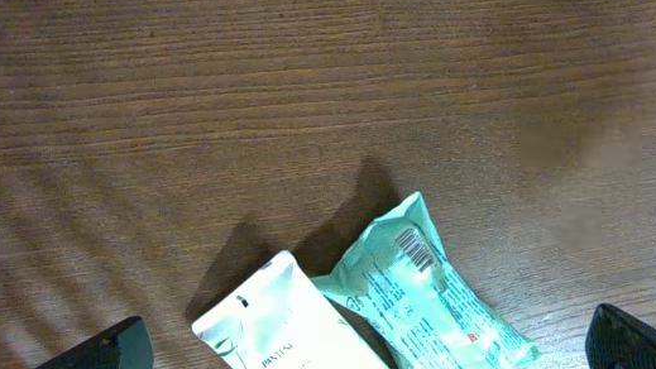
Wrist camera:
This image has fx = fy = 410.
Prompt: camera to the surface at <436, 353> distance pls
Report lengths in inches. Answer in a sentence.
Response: The distance between the lens and the surface at <436, 353> is 8.3 in.

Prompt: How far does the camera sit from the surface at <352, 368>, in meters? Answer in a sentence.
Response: The surface at <352, 368> has a depth from the camera of 0.221 m.

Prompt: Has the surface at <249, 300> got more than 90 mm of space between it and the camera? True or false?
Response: True

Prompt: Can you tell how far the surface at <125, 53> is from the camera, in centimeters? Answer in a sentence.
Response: Measured from the camera, the surface at <125, 53> is 22.1 cm away.

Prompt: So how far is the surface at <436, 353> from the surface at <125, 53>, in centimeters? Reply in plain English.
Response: Straight-line distance, the surface at <436, 353> to the surface at <125, 53>: 22.6 cm.

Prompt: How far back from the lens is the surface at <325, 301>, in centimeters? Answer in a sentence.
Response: The camera sees the surface at <325, 301> at a depth of 21.5 cm.

